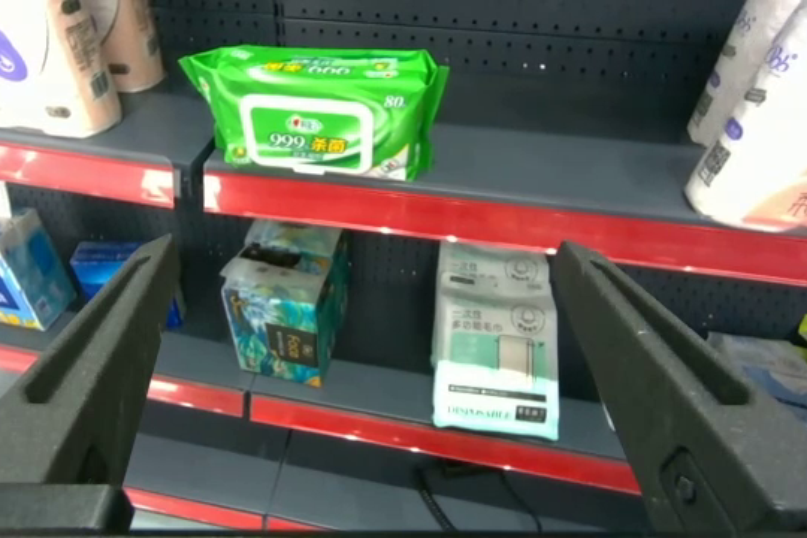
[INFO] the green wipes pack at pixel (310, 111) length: 0.194 meters
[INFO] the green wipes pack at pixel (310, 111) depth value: 0.401 meters
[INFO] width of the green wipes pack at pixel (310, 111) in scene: 0.107 meters
